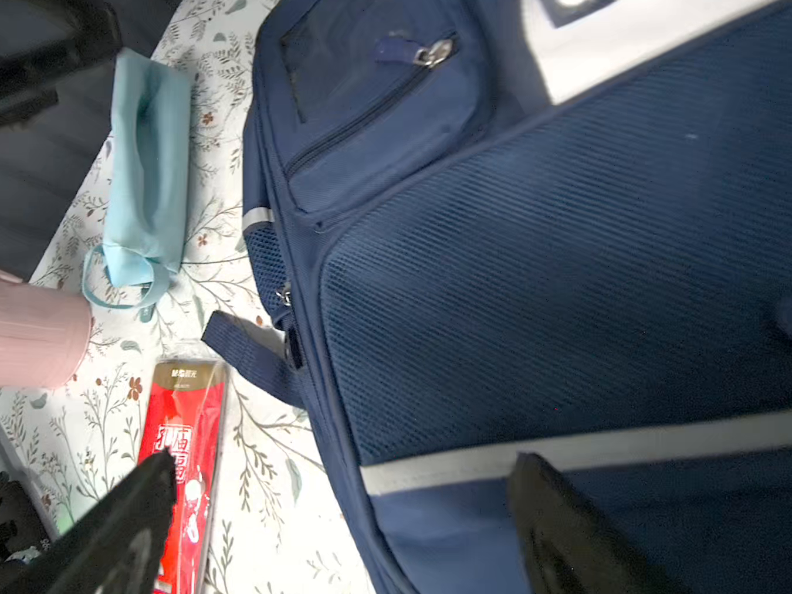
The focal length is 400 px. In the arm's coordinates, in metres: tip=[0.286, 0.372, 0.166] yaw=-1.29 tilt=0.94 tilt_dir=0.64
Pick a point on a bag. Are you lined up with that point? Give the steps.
Bag: at (594, 261)
Spot straight below the gripper: (418, 456)
Offset right in the image ≈ 0.070 m
Offset up in the image ≈ 0.060 m
Image right, in the arm's axes = (cos(yaw), sin(yaw)) = (cos(-1.29), sin(-1.29)) = (0.277, -0.961)
Image up, in the arm's axes = (-sin(yaw), cos(yaw)) = (0.961, 0.277)
Move = offset right × image right + offset up × image up = 0.070 × (0.277, -0.961) + 0.060 × (0.961, 0.277) = (0.077, -0.051) m
Target = tip + move = (0.286, 0.372) + (0.077, -0.051) = (0.363, 0.321) m
Length of the move = √(0.077² + (-0.051)²) = 0.092 m
Lined up (within 0.02 m)? 0.092 ≥ 0.02, so no
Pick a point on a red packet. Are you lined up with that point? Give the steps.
Red packet: at (187, 390)
Spot straight below the gripper: (418, 456)
Offset right in the image ≈ -0.204 m
Offset up in the image ≈ 0.035 m
Image right, in the arm's axes = (cos(yaw), sin(yaw)) = (cos(-1.29), sin(-1.29)) = (0.277, -0.961)
Image up, in the arm's axes = (-sin(yaw), cos(yaw)) = (0.961, 0.277)
Move = offset right × image right + offset up × image up = -0.204 × (0.277, -0.961) + 0.035 × (0.961, 0.277) = (-0.023, 0.206) m
Target = tip + move = (0.286, 0.372) + (-0.023, 0.206) = (0.263, 0.578) m
Length of the move = √((-0.023)² + 0.206²) = 0.207 m
Lined up (within 0.02 m)? 0.207 ≥ 0.02, so no
